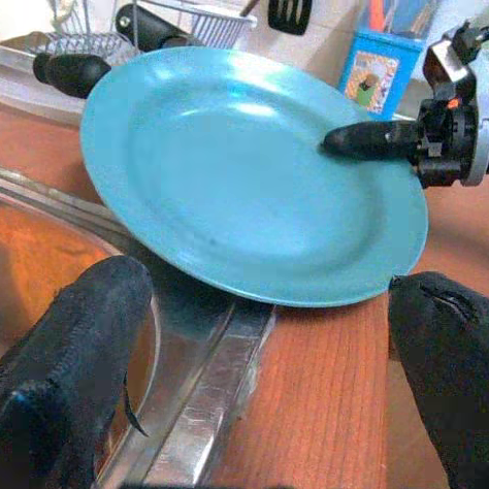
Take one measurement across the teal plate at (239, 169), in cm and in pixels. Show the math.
True size ≈ 22.5 cm
Edges: (89, 95), (418, 259)
Size in the image = sqrt((418 - 89)^2 + (259 - 95)^2) = 368 px
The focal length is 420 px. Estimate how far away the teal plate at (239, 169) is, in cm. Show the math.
Depth = focal length * true size / size in the image = 420 * 22.5 / 368 = 25.7 cm
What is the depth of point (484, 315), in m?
0.073
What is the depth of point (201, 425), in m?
0.159
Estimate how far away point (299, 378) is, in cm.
19.7
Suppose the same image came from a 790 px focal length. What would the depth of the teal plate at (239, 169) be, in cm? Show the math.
Depth = focal length * true size / size in the image = 790 * 22.5 / 368 = 48.3 cm
